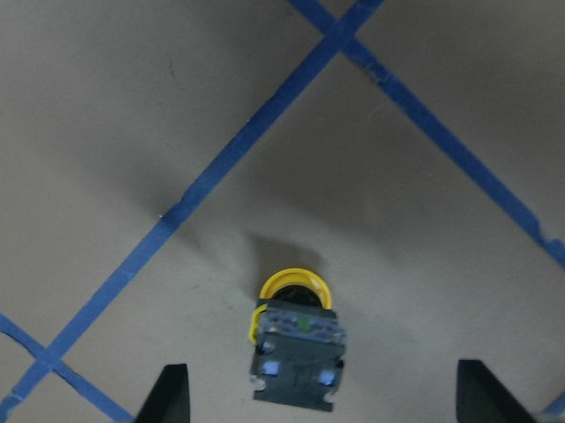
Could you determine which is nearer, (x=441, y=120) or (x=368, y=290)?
(x=441, y=120)

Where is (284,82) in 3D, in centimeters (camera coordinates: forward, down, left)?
(22.8, -6.6, -0.1)

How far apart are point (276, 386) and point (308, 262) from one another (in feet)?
0.240

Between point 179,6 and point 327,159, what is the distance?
4.16 inches

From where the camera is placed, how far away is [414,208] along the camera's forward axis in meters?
0.242

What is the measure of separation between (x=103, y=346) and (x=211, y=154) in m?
0.130

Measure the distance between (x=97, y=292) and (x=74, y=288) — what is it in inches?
0.51

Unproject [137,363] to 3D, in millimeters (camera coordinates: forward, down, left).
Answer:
(264, 89, 85)

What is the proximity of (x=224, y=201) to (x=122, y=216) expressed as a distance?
0.056m

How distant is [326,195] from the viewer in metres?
0.241

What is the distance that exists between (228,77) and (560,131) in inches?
6.90

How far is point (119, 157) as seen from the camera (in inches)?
9.32

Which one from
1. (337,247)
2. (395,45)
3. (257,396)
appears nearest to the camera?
(257,396)

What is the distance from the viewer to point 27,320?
258 millimetres

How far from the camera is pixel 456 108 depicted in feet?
0.754

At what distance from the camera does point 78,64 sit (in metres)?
0.227

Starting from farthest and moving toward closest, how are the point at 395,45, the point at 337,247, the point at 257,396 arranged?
the point at 337,247 > the point at 395,45 > the point at 257,396

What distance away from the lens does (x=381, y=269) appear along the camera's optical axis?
0.250 m

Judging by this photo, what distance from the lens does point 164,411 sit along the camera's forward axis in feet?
0.371

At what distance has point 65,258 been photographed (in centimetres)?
24.9

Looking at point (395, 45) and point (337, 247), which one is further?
point (337, 247)

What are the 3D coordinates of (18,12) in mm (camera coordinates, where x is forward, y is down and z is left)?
(220, -97, 129)

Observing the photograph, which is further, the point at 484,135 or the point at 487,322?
the point at 487,322
